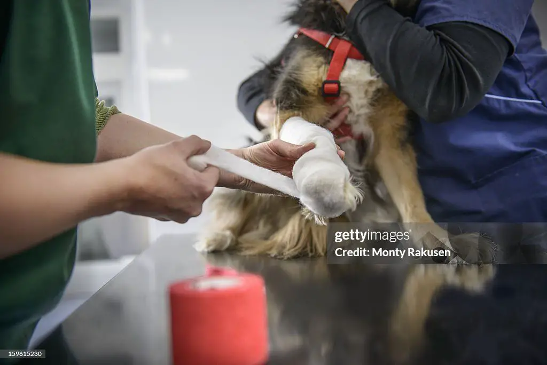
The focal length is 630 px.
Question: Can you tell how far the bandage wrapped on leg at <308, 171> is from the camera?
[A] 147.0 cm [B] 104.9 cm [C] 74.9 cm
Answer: [C] 74.9 cm

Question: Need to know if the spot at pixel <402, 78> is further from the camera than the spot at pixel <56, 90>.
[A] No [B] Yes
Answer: [B] Yes

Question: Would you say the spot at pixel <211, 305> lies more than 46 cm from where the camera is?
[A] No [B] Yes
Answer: [B] Yes

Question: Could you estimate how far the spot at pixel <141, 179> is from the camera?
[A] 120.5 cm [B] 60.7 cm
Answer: [B] 60.7 cm

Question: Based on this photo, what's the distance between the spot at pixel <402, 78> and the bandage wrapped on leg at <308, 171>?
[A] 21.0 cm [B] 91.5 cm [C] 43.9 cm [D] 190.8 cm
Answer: [C] 43.9 cm

